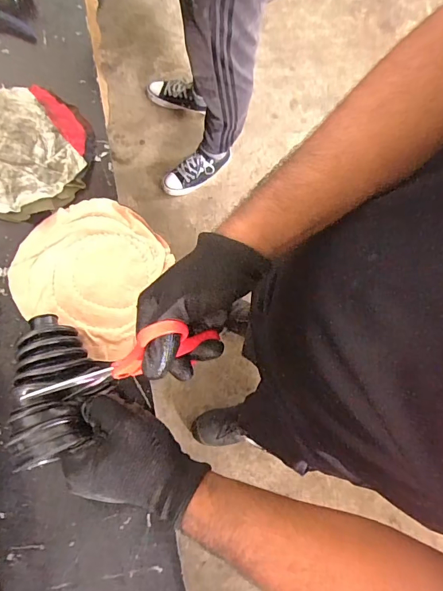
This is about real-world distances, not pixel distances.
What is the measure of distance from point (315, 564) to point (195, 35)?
3.617 feet

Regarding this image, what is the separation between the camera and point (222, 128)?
1338 mm

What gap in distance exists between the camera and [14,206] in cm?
44.5

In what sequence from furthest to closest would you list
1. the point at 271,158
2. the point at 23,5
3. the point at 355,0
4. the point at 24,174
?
the point at 355,0
the point at 271,158
the point at 23,5
the point at 24,174

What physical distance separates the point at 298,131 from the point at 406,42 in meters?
1.559

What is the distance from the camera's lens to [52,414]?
13.46 inches

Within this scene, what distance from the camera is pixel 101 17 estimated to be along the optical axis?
1.851 metres

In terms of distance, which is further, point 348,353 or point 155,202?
point 155,202

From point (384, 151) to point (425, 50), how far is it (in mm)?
65

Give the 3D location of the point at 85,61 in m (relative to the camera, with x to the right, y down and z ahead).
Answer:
(-0.178, -0.304, 0.520)

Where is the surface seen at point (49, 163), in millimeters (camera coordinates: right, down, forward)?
(-202, -154, 463)

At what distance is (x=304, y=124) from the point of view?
174.6 cm

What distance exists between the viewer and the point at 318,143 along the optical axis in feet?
0.986

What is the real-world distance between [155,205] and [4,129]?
0.993m

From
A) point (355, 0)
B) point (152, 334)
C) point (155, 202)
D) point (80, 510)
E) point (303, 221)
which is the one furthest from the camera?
point (355, 0)

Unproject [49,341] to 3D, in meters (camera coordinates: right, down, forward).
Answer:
(-0.158, 0.042, 0.360)

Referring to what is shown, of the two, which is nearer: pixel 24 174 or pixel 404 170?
pixel 404 170

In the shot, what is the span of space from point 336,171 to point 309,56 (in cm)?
185.2

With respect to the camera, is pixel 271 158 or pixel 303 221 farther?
pixel 271 158

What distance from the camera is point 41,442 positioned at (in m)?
0.325

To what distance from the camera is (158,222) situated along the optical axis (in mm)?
1449

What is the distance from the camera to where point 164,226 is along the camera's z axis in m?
1.459

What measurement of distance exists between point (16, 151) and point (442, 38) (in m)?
0.418
